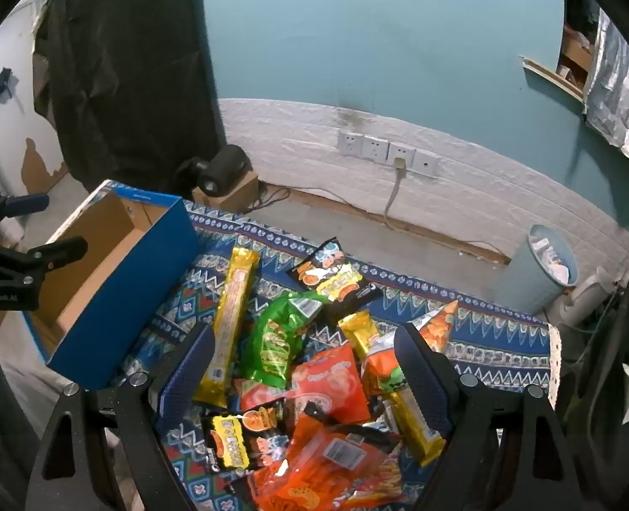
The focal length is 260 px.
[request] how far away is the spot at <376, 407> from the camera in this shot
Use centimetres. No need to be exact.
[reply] 26 cm
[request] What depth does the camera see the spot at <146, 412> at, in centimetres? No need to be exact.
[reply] 5 cm
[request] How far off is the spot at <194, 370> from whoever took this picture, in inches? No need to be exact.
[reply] 3 in
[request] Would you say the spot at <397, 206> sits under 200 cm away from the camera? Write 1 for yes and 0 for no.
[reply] 1
